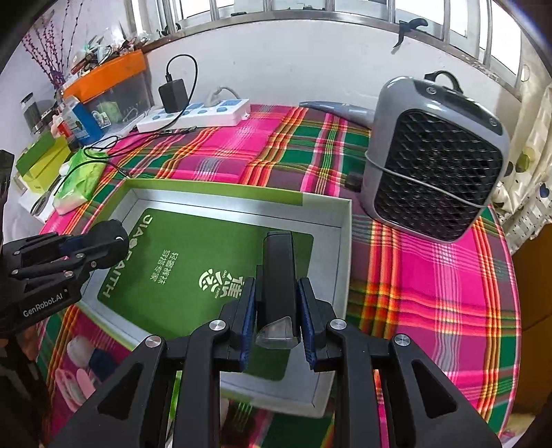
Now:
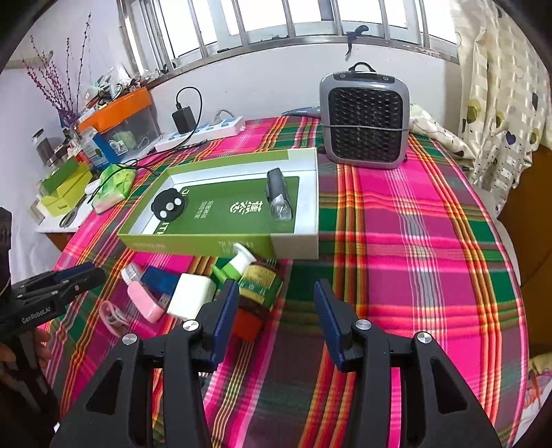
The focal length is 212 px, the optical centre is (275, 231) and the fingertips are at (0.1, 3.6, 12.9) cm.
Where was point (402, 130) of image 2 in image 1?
[482, 207]
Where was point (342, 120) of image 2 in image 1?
[409, 168]
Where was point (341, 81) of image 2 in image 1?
[425, 100]
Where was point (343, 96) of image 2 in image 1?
[426, 129]
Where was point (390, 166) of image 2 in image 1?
[444, 242]
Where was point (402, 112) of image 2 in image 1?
[494, 182]
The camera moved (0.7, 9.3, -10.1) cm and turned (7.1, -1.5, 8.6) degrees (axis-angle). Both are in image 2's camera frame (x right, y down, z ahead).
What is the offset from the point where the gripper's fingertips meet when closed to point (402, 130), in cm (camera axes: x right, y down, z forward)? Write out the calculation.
Same point in image 1: (482, 207)
Lens distortion: too large to triangulate
Depth ≈ 20.4 cm
Right of the camera ≈ 15.5 cm
Down from the camera ≈ -12.4 cm
From the fingertips = (right, down, depth) - fingertips = (15.5, -12.4, 20.4) - (0.1, 3.6, 12.9) = (15.4, -16.0, 7.5) cm
Between the fingers? no
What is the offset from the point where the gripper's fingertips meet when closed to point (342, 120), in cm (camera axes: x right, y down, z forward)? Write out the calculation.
Same point in image 1: (409, 168)
Lens distortion: large, but it mostly cancels out here
With the camera's turn undone = (409, 168) rotated by (-7.1, 1.5, -8.6) degrees = (403, 176)
Parallax in x = 403 - 342 = 61 px
Pixels from centre = 403 - 275 = 128 px
Depth = (focal length · move right - pixels from centre · move ahead) / parallax = (212 · 0.7 - 128 · (-10.1)) / 61 = (148.4 - (-1292.8)) / 61 = 1441.2 / 61 = 23.6 cm
Right of the camera ≈ 8.7 cm
Down from the camera ≈ -14.2 cm
From the fingertips = (right, down, depth) - fingertips = (8.7, -14.2, 23.6) - (0.1, 3.6, 12.9) = (8.6, -17.8, 10.7) cm
Between the fingers? no
